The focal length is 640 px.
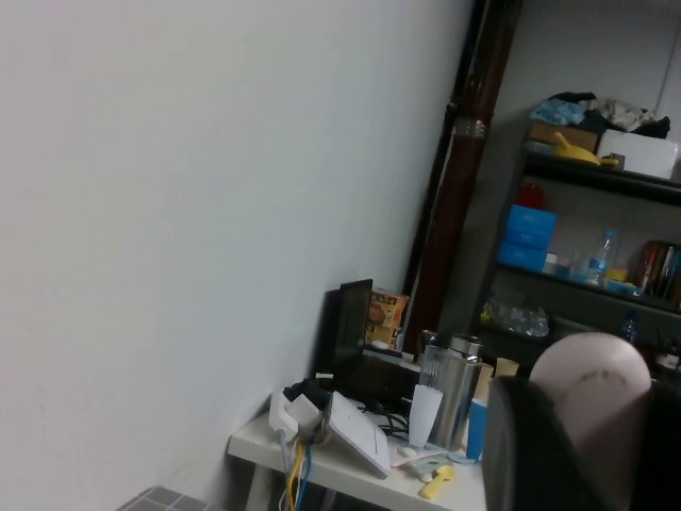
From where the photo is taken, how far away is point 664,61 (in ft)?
9.184

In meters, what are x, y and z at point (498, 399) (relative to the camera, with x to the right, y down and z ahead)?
(0.026, 0.022, 0.103)

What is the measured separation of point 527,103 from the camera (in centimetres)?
299.6

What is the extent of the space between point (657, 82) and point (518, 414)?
3.143 m

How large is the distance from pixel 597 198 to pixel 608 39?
70.0 centimetres

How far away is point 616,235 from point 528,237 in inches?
16.94

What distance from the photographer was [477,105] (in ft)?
9.781

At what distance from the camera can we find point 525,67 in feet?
9.818

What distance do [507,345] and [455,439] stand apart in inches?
65.67

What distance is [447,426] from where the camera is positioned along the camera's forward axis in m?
1.348

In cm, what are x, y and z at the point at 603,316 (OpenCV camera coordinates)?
(119.4, 23.6, 289.1)

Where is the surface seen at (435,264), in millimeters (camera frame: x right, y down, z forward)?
(482, 3, 3118)

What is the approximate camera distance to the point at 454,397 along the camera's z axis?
134.7 centimetres

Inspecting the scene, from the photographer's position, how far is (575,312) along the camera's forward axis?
9.614ft

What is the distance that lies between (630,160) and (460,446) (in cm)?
182.1

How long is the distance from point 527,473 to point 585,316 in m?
3.049

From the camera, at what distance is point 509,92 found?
302.3 cm

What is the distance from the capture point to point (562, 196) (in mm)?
3015
